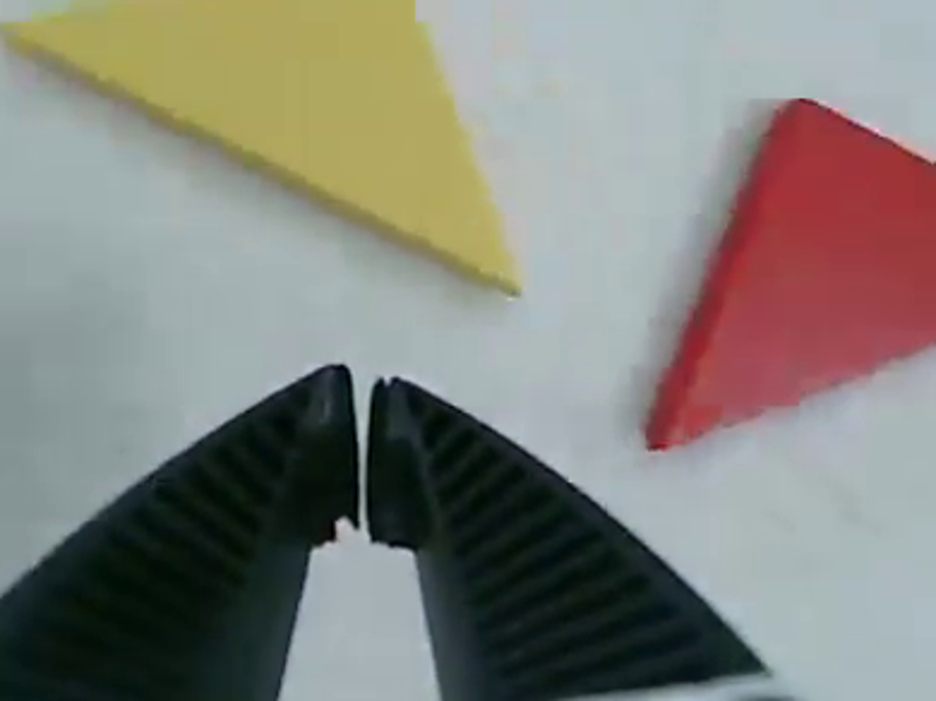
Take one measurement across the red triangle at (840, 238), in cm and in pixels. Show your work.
Actual size ≈ 4.9 cm
Edge pixels: (788, 101), (888, 363)
Size in pixels = √((888 - 788)² + (363 - 101)²) = 280 px
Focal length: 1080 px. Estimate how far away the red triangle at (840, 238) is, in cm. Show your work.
Depth = focal length · actual size / size in pixels = 1080 · 4.9 / 280 = 18.9 cm
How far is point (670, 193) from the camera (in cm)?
19.5
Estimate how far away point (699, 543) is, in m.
0.189
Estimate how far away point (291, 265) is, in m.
0.188
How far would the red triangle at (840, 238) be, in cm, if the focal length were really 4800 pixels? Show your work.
Depth = focal length · actual size / size in pixels = 4800 · 4.9 / 280 = 84.0 cm
